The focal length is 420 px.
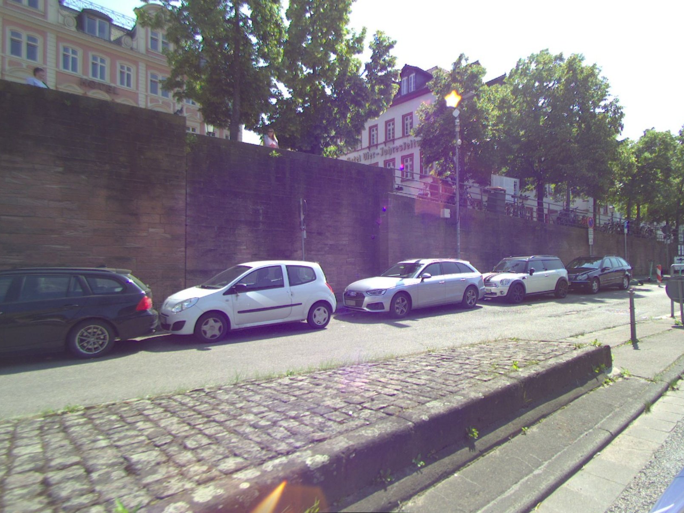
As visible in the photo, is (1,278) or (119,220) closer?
(1,278)

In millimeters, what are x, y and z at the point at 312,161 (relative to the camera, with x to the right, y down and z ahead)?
(-902, -2832, 13194)

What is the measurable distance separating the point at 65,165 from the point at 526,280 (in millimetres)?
12954

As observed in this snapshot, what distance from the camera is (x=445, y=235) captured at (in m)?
15.7

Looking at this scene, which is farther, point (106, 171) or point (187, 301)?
point (106, 171)

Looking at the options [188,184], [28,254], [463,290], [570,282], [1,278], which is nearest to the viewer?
[1,278]

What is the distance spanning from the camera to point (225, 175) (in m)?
11.6

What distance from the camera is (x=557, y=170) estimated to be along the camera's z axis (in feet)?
78.2

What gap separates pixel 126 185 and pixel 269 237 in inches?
149

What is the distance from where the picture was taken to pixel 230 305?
8243 millimetres

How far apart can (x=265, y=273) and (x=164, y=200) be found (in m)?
3.32

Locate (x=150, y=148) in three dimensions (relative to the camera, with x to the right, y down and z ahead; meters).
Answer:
(-4.66, -2.53, 10.57)

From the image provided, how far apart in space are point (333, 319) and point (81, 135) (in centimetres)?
702

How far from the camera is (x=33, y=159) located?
9.29 m

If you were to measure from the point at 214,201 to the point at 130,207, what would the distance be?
2.01 metres

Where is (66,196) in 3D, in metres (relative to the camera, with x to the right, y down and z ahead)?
(-6.04, -1.26, 9.61)

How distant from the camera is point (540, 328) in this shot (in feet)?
29.6

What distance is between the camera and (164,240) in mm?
10727

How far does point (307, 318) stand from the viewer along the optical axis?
9.26m

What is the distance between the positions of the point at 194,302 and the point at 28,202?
4464mm

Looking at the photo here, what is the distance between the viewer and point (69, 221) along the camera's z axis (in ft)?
31.6

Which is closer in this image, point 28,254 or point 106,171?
point 28,254

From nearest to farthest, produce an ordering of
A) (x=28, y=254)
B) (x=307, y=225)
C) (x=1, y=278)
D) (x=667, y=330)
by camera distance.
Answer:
(x=1, y=278) < (x=667, y=330) < (x=28, y=254) < (x=307, y=225)
